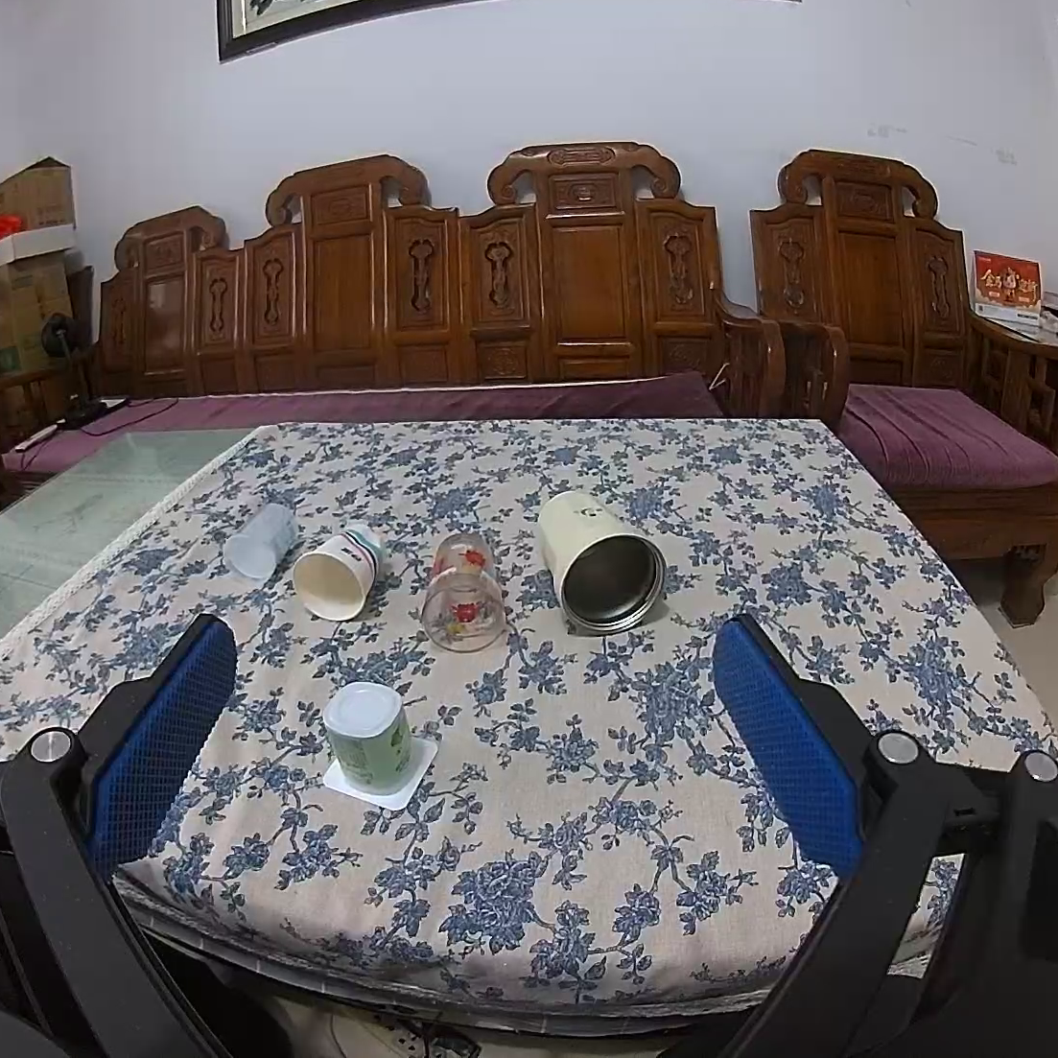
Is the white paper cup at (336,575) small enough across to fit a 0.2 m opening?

Yes.

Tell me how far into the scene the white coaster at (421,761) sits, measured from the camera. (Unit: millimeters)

I'd estimate 363 mm.

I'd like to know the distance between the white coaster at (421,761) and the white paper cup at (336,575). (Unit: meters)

0.195 m

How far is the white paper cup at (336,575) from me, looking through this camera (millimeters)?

Roughly 505 mm from the viewpoint.

